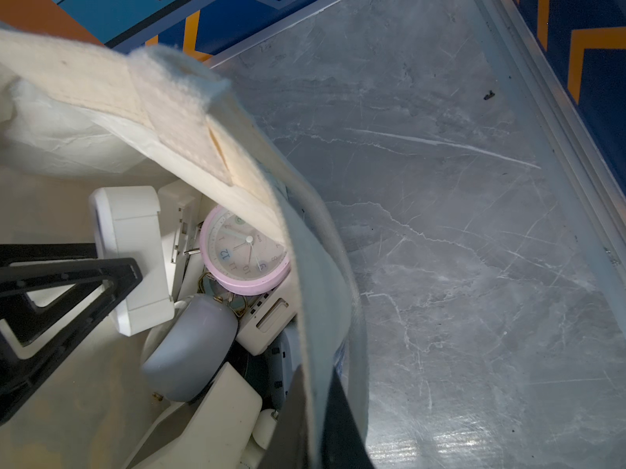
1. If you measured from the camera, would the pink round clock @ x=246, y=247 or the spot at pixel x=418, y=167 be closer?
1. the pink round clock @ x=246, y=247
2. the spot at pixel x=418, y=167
1
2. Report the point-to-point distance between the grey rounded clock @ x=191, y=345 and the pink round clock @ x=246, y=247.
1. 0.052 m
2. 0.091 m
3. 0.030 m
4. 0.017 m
2
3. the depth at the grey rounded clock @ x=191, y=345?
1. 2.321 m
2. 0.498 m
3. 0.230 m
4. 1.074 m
3
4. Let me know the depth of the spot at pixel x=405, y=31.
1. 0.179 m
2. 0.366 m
2
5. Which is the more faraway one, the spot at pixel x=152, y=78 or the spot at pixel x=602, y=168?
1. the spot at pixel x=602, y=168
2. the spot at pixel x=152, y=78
1
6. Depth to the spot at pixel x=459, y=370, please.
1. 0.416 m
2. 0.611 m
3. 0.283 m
3
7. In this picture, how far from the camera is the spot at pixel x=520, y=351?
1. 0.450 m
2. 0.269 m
2
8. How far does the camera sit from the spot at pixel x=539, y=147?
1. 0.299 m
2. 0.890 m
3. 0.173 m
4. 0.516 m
1
